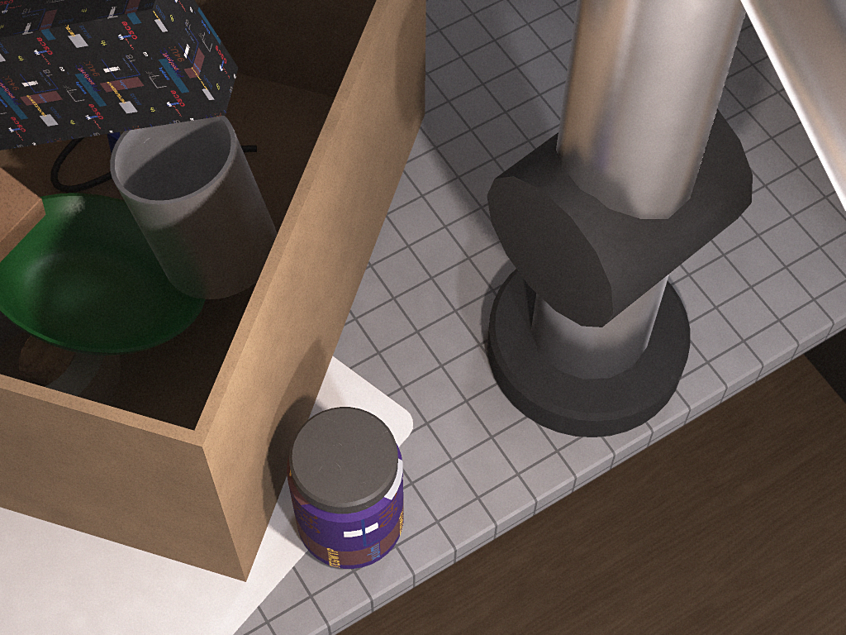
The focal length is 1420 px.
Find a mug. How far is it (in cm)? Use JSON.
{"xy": [203, 223], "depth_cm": 90.0}
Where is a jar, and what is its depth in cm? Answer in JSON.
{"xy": [346, 487], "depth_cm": 84.9}
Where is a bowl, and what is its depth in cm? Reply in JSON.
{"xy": [92, 281], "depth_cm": 98.5}
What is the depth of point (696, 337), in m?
1.027
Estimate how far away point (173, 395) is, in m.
0.998
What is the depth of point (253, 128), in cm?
111.0
